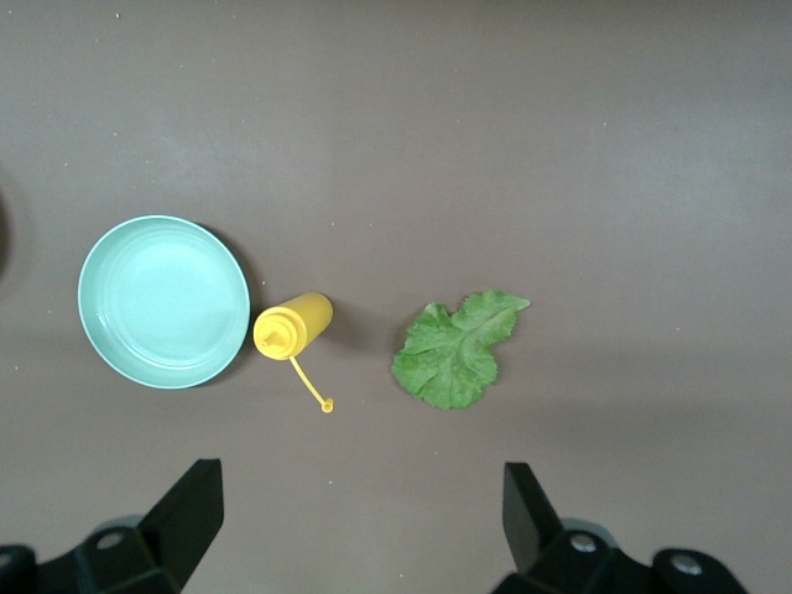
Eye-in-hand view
Query: If a tag for the gripper must sit beside it facing the green lettuce leaf, should it go on the gripper's right or left side?
Result: right
Query: Suppose the yellow squeeze bottle @ 287,327 is pushed on its left side, camera view. Does it slide toward the green lettuce leaf?
Result: yes
